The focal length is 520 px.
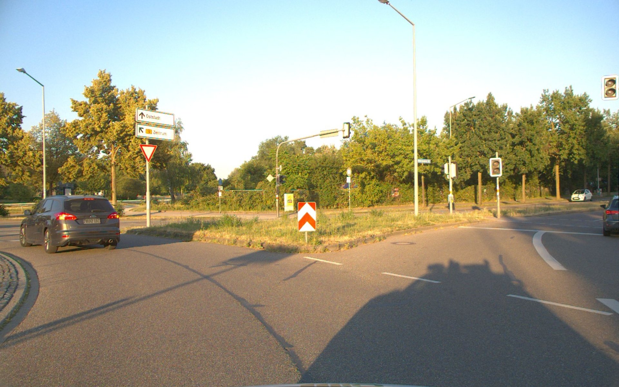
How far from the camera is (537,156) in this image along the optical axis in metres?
60.7

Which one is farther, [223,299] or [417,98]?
[417,98]

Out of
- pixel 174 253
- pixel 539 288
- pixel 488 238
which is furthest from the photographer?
pixel 488 238

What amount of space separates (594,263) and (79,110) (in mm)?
36030

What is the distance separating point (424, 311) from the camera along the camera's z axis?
22.0 ft

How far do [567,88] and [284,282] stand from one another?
220ft

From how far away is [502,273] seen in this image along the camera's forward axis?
9.81 m

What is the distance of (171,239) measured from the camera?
18126 mm

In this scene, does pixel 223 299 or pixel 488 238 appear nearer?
pixel 223 299

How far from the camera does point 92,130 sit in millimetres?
37169

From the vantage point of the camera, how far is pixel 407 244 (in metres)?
15.3

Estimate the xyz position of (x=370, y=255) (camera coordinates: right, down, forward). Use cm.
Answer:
(135, 151, 1261)

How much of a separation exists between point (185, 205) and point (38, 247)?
3808 cm

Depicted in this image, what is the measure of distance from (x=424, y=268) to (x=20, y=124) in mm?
41416

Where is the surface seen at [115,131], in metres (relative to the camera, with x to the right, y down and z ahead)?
(-13.96, -3.92, 36.44)

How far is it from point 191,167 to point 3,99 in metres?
31.6

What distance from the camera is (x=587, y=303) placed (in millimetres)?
7177

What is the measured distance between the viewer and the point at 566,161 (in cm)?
7228

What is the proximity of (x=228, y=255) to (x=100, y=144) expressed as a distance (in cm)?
3232

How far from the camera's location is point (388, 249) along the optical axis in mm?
13995

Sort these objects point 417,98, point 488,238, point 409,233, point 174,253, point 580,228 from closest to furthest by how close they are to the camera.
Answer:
point 174,253 → point 488,238 → point 409,233 → point 580,228 → point 417,98

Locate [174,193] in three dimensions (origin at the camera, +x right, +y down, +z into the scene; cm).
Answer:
(-1846, 42, 6869)

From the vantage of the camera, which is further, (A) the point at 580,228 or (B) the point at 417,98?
(B) the point at 417,98
